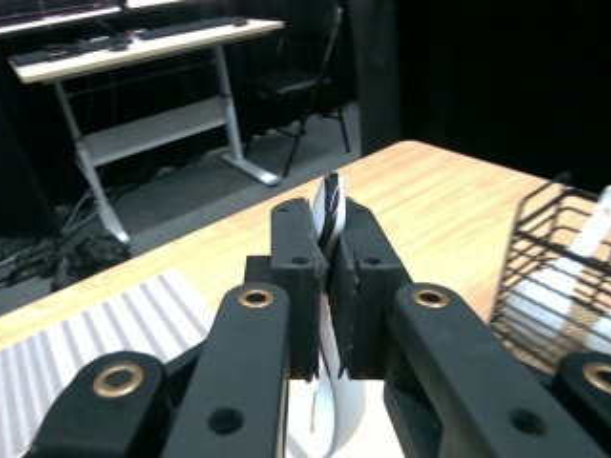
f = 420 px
(1) am i right that the point at (455,29) is further from camera than the point at (172,208)
Answer in JSON.
Solution: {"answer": false}
(2) What's the distance to the point at (226,178) from the camera position? [metres] Answer in JSON.
Solution: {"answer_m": 2.23}
(3) Check if the point at (109,195) is closer to camera than the point at (270,147). Answer in JSON.
Solution: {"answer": true}
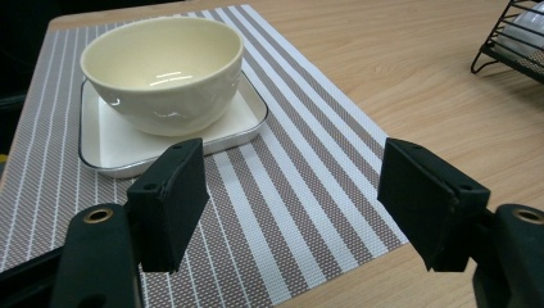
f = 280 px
(4) am i right that the point at (477,214) is further from camera than the point at (26,152)
Answer in JSON.
Solution: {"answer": false}
(5) What's the distance to the point at (420,277) from the camera position? [metres] Answer in JSON.
Solution: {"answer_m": 0.16}
(6) Check if the plate located at (248,116) is closer to camera than the point at (171,189). Answer in JSON.
Solution: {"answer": false}
